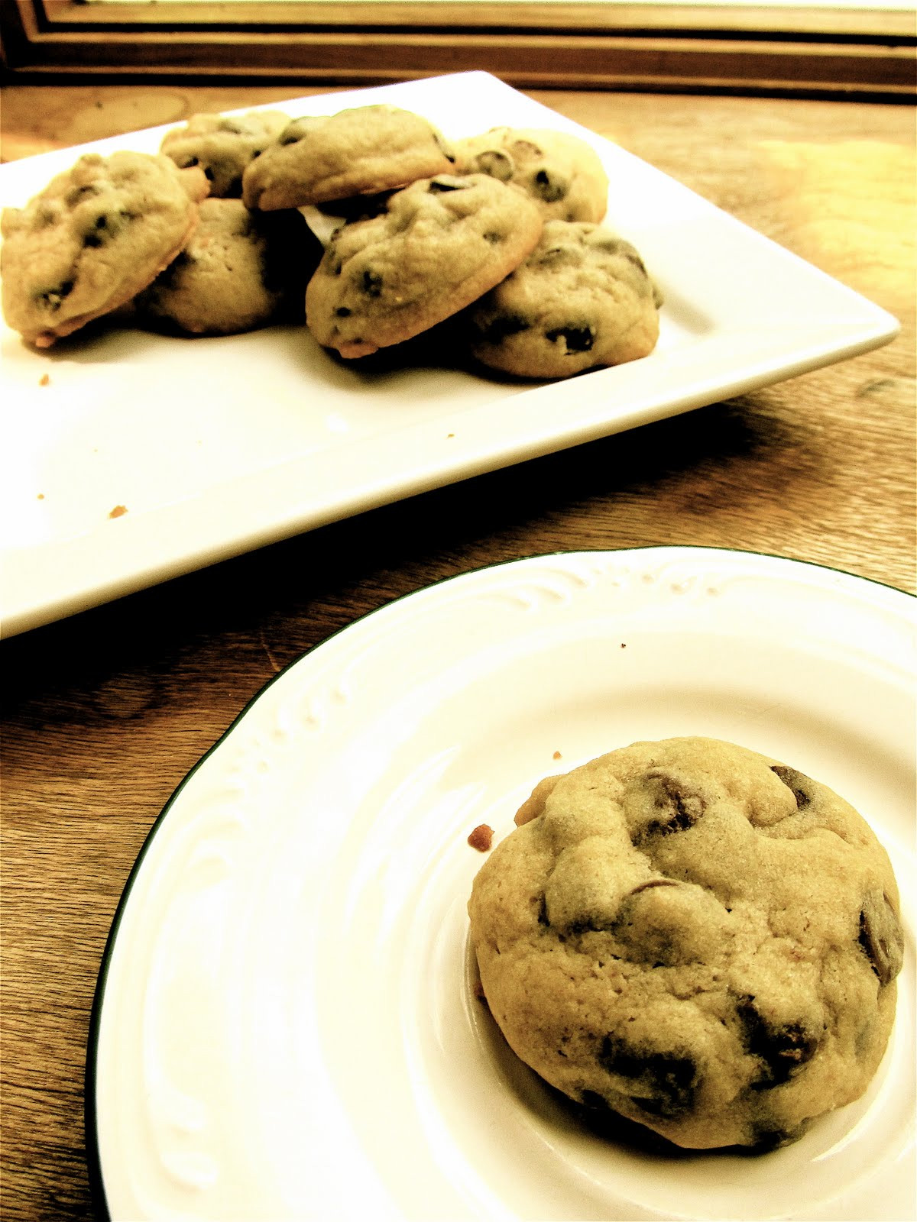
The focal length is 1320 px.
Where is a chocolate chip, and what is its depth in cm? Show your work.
Location: (653, 1077)
Edges: (602, 1046), (694, 1101)
Span in the image = sqrt((694 - 602)^2 + (1101 - 1046)^2) = 107 px
Real span ≈ 1.6 cm
Depth = focal length * real span / span in the image = 1320 * 1.6 / 107 = 19.7 cm
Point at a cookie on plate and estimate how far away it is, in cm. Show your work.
Location: (692, 940)
Edges: (494, 852), (886, 1032)
Span in the image = sqrt((886 - 494)^2 + (1032 - 852)^2) = 431 px
Real span ≈ 6.7 cm
Depth = focal length * real span / span in the image = 1320 * 6.7 / 431 = 20.5 cm
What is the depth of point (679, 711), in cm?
25.9
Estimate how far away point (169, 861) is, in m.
0.219
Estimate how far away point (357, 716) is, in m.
0.245
